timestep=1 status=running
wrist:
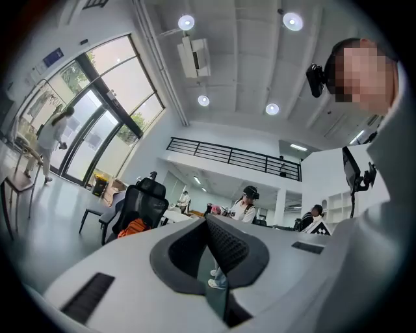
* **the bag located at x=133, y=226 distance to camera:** 0.75m
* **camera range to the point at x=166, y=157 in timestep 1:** 4.28m
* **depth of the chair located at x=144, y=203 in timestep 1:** 1.00m
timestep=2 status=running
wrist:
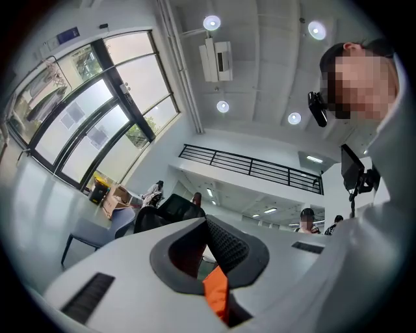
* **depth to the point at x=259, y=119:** 4.61m
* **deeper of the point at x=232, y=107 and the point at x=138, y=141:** the point at x=232, y=107
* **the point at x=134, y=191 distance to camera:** 2.72m
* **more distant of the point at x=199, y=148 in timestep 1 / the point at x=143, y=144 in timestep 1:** the point at x=199, y=148 in timestep 1
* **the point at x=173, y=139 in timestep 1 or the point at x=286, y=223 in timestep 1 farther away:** the point at x=286, y=223 in timestep 1
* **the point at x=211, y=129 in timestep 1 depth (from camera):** 4.91m
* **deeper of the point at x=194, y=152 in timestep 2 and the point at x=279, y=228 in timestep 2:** the point at x=279, y=228 in timestep 2
